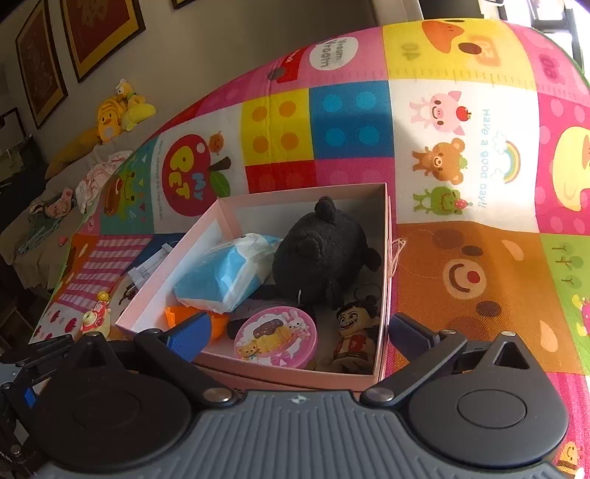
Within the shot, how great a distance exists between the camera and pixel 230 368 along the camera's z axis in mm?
131

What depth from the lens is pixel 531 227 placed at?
0.842 feet

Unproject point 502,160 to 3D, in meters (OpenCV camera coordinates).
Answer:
(0.249, -0.108, 0.255)

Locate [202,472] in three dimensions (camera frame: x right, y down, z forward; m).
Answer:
(-0.016, 0.038, 0.033)

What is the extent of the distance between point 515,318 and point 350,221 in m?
0.17

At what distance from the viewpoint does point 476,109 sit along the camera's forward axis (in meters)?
0.24

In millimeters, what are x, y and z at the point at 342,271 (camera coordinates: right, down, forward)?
(33, 17, 204)

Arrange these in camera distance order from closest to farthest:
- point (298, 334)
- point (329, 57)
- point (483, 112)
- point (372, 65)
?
point (298, 334) < point (483, 112) < point (372, 65) < point (329, 57)

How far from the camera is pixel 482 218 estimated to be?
0.29 metres

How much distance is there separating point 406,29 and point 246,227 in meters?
0.35

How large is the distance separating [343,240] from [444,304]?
101 millimetres

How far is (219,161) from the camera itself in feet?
1.22

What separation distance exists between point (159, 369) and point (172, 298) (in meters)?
0.18

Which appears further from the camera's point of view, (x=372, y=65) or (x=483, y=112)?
(x=372, y=65)

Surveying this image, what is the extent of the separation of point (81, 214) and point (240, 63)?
1093 millimetres

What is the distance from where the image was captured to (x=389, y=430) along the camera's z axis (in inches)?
1.74

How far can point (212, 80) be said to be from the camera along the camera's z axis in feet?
3.42

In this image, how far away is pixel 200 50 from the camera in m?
0.96

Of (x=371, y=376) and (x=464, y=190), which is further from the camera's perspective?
(x=464, y=190)

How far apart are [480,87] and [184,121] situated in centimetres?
44.4

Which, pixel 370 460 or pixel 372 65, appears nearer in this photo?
pixel 370 460

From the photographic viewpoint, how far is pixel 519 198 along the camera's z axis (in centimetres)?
26.4

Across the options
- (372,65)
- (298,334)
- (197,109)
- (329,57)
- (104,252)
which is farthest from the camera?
(104,252)
